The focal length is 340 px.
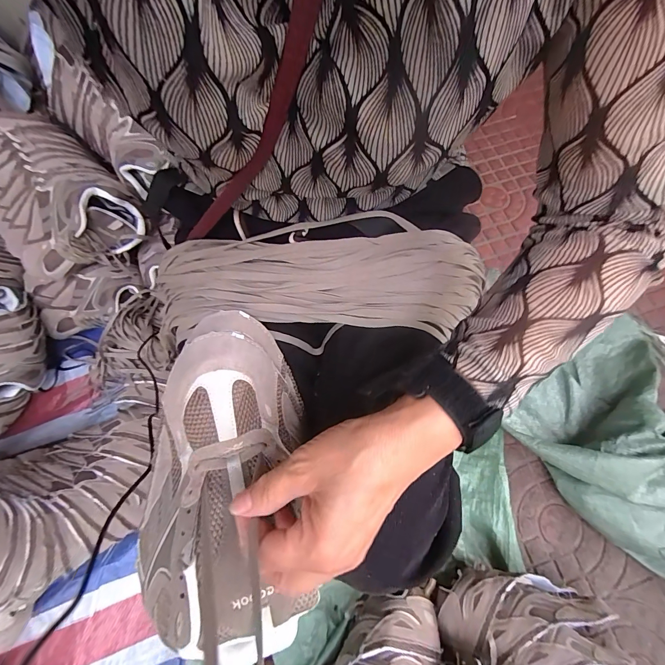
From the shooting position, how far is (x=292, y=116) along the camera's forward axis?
0.639 feet

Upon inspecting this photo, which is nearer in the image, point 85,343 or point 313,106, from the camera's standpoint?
point 313,106

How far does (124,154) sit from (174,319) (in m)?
0.414

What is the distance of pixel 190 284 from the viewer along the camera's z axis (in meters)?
0.336

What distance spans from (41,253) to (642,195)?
82.9cm

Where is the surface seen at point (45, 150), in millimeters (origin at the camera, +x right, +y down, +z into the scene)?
(-500, -316, 591)

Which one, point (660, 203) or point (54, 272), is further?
point (54, 272)

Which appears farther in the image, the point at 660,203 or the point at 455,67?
the point at 660,203

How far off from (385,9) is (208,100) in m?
0.090

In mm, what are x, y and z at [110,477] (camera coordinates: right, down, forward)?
(-372, 242, 570)

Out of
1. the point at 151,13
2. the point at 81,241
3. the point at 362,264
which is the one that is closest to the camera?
the point at 151,13

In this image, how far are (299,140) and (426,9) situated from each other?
87 millimetres

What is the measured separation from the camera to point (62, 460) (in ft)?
1.964

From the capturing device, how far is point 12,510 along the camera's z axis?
51.0 centimetres

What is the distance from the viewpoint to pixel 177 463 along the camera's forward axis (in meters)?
0.276

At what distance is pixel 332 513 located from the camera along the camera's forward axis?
0.181 m

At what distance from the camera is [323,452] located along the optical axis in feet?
0.637

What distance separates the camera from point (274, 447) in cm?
28.4

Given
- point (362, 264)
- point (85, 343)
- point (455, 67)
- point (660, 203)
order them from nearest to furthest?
point (455, 67) < point (660, 203) < point (362, 264) < point (85, 343)

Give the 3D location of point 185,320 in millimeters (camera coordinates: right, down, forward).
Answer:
(-143, -12, 332)

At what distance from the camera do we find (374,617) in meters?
0.519

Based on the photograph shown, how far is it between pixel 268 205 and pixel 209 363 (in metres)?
0.140

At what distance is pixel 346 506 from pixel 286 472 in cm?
4.2
